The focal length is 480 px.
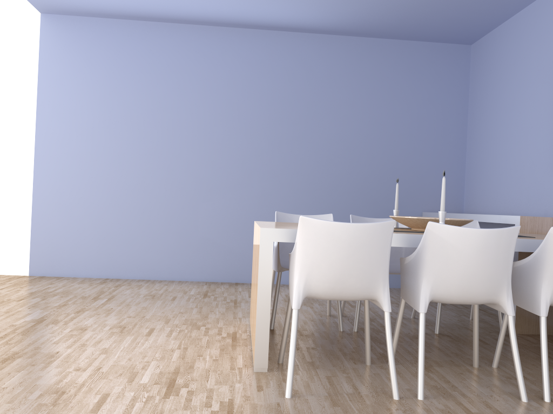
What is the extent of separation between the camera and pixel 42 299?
382 cm

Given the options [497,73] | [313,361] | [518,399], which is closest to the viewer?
[518,399]

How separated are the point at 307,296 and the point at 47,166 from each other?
3772mm

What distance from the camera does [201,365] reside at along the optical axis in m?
2.44

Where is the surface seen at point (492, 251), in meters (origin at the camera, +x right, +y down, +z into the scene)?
(0.98, 0.20, 2.17)

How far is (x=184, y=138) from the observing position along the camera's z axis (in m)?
5.02

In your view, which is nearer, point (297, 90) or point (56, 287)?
point (56, 287)

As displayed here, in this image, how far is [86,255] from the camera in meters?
4.95

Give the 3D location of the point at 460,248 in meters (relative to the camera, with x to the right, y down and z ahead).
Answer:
(0.83, 0.19, 2.17)

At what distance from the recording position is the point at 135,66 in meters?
4.98

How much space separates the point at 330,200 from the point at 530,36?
237cm

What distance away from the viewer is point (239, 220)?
16.6 feet

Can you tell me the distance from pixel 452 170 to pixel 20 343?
438 cm

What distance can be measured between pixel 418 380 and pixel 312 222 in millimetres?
860

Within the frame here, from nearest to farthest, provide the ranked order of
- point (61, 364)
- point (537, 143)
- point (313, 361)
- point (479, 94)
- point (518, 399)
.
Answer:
point (518, 399)
point (61, 364)
point (313, 361)
point (537, 143)
point (479, 94)

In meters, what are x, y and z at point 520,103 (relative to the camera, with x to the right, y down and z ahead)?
(2.17, -0.93, 4.27)

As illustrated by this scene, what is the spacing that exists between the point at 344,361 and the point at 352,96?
329 centimetres

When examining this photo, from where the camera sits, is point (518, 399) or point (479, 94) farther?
point (479, 94)

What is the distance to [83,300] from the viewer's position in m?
3.85

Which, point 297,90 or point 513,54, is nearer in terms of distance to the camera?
point 513,54

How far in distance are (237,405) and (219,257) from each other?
3125 mm

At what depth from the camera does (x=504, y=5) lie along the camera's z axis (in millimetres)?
4223

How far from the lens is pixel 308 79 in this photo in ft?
16.8
